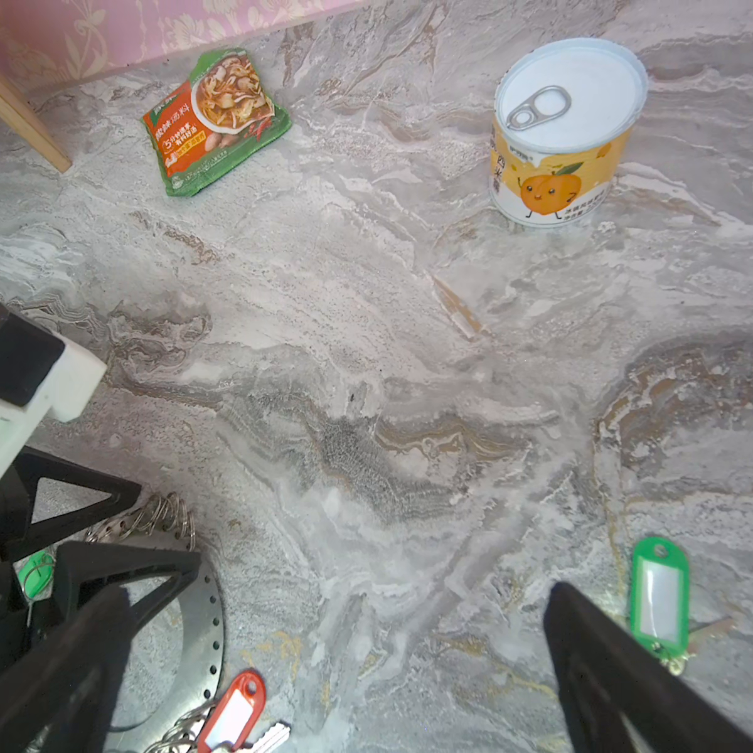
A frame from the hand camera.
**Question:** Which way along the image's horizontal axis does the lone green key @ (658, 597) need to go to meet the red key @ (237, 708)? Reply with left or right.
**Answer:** Left.

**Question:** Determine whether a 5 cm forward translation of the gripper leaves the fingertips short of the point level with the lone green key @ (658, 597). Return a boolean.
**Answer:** True

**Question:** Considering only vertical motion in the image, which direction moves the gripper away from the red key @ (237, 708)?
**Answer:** Up.

